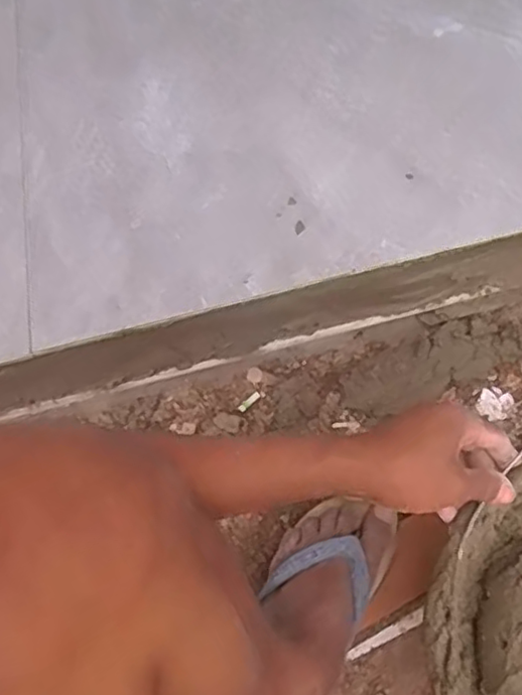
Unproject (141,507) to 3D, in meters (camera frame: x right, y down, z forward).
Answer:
(-0.042, 0.057, 0.245)

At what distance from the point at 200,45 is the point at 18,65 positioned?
0.650 feet

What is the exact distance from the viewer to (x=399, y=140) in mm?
601

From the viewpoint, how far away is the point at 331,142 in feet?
2.00

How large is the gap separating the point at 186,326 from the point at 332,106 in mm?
262

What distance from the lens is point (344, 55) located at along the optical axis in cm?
66.4

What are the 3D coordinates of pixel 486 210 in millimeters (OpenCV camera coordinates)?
(199, -122, 557)

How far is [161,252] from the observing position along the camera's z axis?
59.7 cm

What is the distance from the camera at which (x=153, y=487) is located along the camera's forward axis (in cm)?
26.3

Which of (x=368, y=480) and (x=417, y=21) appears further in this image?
(x=417, y=21)

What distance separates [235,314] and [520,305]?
33.7cm

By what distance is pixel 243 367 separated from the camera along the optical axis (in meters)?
0.74

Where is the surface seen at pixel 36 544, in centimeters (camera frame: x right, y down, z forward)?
(-6.8, 6.0, 21.3)

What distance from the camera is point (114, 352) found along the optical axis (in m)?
0.60

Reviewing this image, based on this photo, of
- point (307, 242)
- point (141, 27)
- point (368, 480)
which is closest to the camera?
point (368, 480)

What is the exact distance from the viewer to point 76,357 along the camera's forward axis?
593 mm

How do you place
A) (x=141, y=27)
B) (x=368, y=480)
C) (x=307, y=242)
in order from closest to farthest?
(x=368, y=480) < (x=307, y=242) < (x=141, y=27)

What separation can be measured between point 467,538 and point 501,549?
0.260 ft

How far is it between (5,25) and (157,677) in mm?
723

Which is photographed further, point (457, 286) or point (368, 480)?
point (457, 286)

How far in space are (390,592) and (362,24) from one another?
0.58m

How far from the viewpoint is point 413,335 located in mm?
724
